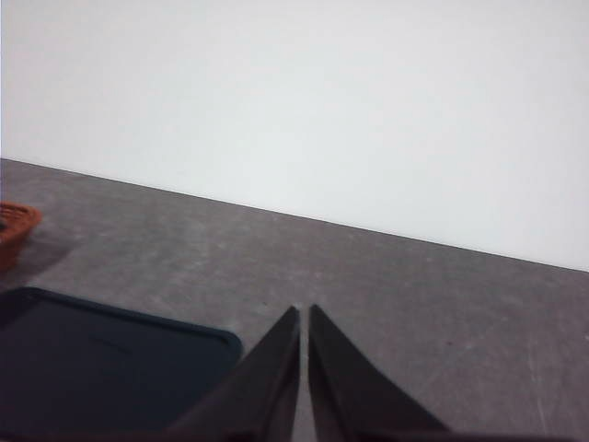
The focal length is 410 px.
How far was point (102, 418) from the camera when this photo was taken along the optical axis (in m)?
0.336

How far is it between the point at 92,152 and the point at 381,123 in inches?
20.67

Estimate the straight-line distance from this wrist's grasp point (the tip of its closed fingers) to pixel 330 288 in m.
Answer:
0.443

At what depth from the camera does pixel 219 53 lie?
26.16 inches

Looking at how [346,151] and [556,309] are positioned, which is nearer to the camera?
[556,309]

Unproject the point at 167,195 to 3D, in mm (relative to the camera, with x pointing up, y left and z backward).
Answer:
(44, 246, -763)

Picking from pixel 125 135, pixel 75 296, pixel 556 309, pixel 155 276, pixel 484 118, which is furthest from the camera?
pixel 125 135

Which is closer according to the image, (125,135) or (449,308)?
(449,308)

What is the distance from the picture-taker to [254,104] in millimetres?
688

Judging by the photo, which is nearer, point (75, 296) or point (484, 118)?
point (75, 296)

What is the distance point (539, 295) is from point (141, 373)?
0.560m

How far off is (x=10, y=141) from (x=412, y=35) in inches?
29.37

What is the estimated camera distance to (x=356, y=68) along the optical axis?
0.642 meters

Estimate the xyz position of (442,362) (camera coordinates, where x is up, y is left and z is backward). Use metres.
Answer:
(-0.157, -0.155, -0.459)

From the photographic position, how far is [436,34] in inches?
23.90

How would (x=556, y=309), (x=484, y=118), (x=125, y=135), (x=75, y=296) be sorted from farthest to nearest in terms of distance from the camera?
(x=125, y=135)
(x=484, y=118)
(x=556, y=309)
(x=75, y=296)

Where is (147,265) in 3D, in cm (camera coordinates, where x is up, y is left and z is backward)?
(-6.1, 20.3, -54.9)

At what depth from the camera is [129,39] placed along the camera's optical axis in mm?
678

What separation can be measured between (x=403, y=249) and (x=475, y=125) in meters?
0.225

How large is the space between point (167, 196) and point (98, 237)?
0.182 metres

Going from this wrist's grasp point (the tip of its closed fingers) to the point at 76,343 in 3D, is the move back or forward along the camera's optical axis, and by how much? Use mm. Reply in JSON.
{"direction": "forward", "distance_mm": 282}

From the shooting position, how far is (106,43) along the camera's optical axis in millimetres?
686

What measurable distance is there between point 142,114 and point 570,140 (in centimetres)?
69.5

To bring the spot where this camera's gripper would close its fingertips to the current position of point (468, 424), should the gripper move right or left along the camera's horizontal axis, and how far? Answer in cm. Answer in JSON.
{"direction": "right", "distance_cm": 15.4}

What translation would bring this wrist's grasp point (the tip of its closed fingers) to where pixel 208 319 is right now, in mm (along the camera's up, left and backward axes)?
(-82, 106, -346)

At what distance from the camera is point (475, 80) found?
622 mm

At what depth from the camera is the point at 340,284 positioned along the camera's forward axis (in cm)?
57.3
